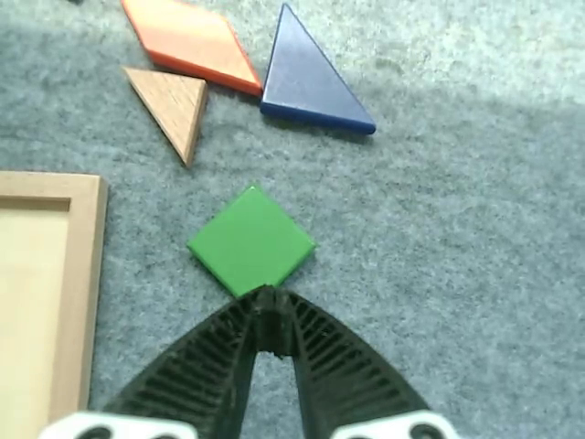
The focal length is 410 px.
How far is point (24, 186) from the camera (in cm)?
15.4
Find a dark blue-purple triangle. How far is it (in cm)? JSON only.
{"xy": [306, 82], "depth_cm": 16.8}
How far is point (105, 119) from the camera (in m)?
0.170
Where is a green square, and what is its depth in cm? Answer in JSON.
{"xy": [251, 240], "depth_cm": 15.7}
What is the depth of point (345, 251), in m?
0.168
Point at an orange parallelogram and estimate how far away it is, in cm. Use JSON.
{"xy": [193, 41], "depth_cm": 16.9}
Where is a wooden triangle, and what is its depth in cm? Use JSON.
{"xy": [175, 101], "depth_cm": 16.4}
